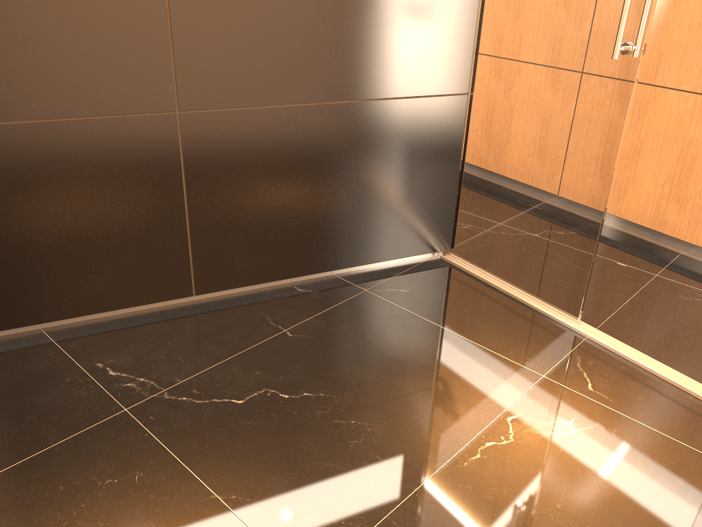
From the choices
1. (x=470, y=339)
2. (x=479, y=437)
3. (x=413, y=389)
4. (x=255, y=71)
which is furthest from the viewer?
(x=470, y=339)

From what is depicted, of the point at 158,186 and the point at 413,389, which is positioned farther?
the point at 158,186

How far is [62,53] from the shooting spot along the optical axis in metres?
2.26

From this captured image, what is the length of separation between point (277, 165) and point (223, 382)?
1025 mm

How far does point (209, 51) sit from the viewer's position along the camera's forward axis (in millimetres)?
2480

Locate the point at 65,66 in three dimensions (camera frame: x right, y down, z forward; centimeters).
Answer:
(-107, -74, 228)

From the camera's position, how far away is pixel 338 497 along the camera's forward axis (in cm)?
193

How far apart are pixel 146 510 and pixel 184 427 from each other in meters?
0.37

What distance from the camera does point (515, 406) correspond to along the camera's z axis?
2.36m

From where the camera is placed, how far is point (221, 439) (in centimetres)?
214

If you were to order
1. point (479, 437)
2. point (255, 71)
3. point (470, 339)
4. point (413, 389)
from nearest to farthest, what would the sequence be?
1. point (479, 437)
2. point (413, 389)
3. point (255, 71)
4. point (470, 339)

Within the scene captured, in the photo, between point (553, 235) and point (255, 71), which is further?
point (553, 235)

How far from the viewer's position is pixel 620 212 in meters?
3.90

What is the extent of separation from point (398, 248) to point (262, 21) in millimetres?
1378

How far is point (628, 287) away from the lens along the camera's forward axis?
10.7ft

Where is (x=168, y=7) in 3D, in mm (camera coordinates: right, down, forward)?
(-705, -989, 2353)

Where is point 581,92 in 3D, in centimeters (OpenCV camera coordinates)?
(98, -73, 259)

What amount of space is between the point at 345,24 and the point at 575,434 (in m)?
1.93

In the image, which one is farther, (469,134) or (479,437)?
(469,134)

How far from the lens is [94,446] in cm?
209

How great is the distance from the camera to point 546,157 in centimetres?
281

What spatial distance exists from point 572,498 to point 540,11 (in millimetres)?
1986

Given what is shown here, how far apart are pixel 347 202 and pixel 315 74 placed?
659 mm
